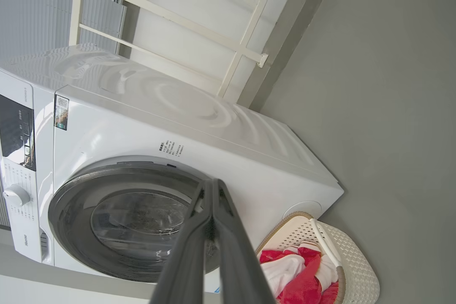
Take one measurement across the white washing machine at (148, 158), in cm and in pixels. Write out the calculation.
Actual size: about 92.3 cm
Opposite edges: (2, 179), (298, 138)
Size in pixels = sqrt((298 - 2)^2 + (179 - 138)^2) = 299 px
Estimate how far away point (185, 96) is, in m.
0.73
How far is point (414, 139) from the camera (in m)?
0.43
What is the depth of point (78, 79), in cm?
47.3
